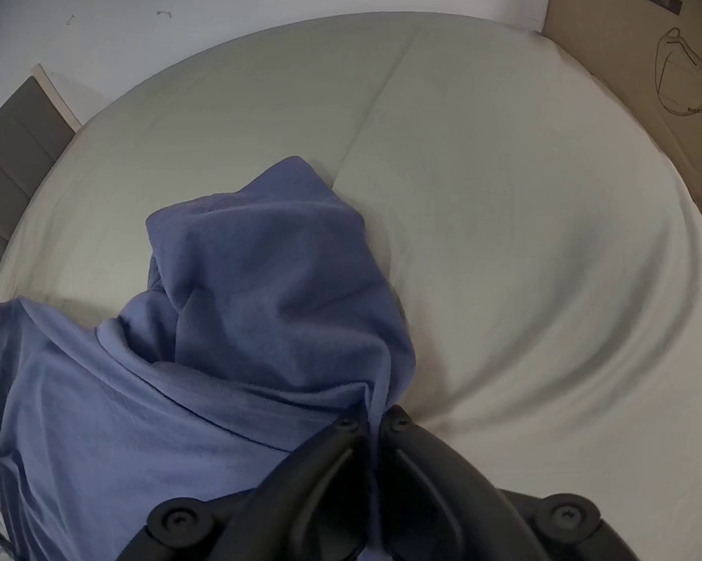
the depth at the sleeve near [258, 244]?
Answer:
4.6 inches.
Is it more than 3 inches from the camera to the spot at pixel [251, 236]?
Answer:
Yes.
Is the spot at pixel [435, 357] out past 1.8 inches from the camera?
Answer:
Yes.
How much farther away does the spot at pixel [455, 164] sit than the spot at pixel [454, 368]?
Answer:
The spot at pixel [455, 164] sits 1.9 inches further back.
